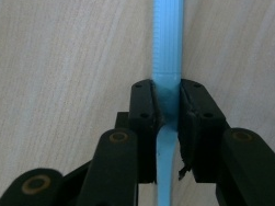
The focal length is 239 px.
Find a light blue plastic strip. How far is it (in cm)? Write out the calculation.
Position in the image: (169, 22)
Edges: (152, 81), (180, 82)
Apparent span = √((180 - 152)² + (82 - 81)²) = 28 px
True span ≈ 1.0 cm
Depth = focal length · true span / apparent span = 239 · 1.0 / 28 = 8.5 cm
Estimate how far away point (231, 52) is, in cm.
10.4
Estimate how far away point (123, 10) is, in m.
0.10
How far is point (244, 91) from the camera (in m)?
0.11
